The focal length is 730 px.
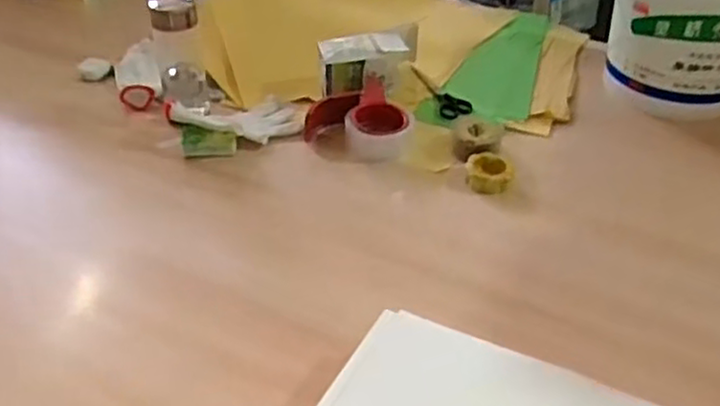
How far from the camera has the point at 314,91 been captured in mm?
1157

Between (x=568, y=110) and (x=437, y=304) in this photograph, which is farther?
(x=568, y=110)

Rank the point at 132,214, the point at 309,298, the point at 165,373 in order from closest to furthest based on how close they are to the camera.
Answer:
the point at 165,373 → the point at 309,298 → the point at 132,214

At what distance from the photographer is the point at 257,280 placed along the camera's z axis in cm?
83.8

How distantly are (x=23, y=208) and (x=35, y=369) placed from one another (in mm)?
264

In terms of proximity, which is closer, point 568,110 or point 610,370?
point 610,370

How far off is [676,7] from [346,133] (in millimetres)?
494

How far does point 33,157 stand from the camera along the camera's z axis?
103.0 cm

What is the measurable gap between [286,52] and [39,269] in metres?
0.532

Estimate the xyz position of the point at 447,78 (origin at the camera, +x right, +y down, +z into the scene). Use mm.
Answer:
(142, -202, 1178)

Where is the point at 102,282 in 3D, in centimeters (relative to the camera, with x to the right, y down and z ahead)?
(-29.7, 9.2, 84.0)

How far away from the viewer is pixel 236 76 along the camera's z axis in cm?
116.0

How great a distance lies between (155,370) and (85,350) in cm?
8.3

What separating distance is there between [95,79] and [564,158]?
2.434 ft

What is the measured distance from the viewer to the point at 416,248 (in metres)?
0.869

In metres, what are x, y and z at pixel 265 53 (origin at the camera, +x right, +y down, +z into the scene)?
(-0.153, -0.244, 1.184)

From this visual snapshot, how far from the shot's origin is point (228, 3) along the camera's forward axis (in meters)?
1.230

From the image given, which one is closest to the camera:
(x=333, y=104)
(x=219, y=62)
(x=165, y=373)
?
(x=165, y=373)

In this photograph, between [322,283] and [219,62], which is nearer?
[322,283]

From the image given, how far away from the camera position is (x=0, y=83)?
4.025 ft

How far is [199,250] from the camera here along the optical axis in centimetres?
87.9

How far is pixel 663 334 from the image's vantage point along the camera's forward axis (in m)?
0.796

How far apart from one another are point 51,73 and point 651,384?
104.4cm
